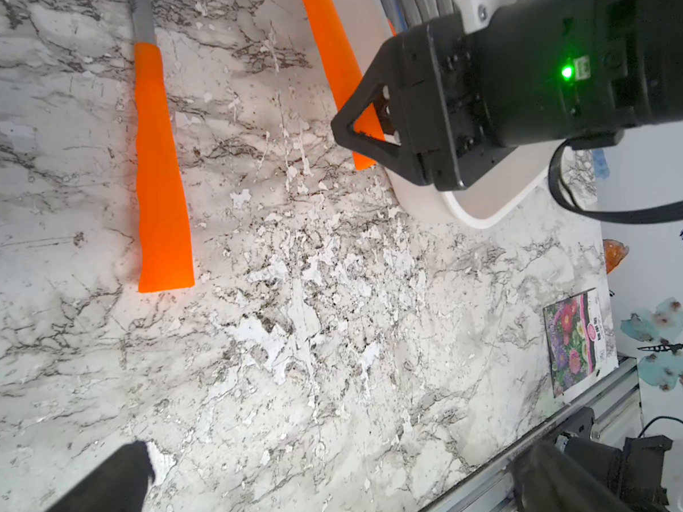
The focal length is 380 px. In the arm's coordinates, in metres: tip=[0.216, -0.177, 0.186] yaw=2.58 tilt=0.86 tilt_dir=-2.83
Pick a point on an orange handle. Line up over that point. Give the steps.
Orange handle: pixel (163, 209)
Going straight down, the gripper lands at: (160, 368)
Error right in the image ≈ -0.008 m
Error up in the image ≈ 0.088 m
Image right, in the arm's axes = (cos(yaw), sin(yaw)) = (cos(2.58), sin(2.58)) = (-0.846, 0.533)
Image up, in the arm's axes = (-sin(yaw), cos(yaw)) = (-0.533, -0.846)
Move = error right × image right + error up × image up = -0.008 × (-0.846, 0.533) + 0.088 × (-0.533, -0.846) = (-0.040, -0.079) m
New position = tip + move = (0.216, -0.177) + (-0.040, -0.079) = (0.176, -0.256) m
Distance to move = √((-0.040)² + (-0.079)²) = 0.089 m
Lined up before moving (within 0.02 m)? 0.089 ≥ 0.02, so no
